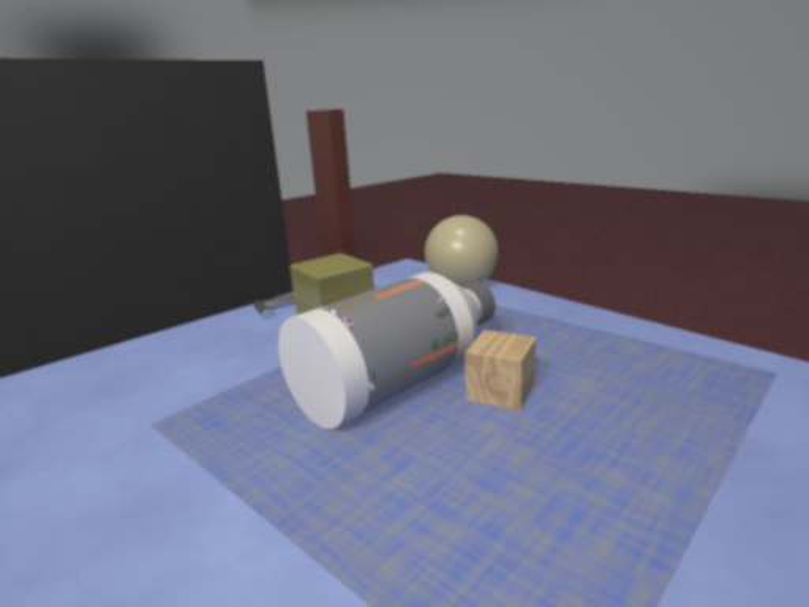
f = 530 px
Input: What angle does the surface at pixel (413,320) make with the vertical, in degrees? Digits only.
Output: 39
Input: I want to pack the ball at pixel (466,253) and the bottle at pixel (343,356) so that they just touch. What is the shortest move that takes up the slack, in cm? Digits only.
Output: 8
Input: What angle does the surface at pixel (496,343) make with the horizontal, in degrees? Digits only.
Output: 0
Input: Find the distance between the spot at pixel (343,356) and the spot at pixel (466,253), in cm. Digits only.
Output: 22
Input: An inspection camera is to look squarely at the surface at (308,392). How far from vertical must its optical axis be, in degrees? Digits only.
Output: 90
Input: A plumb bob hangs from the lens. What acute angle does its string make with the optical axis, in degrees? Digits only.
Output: 69
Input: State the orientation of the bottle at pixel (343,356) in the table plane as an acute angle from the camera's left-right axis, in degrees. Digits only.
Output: 43
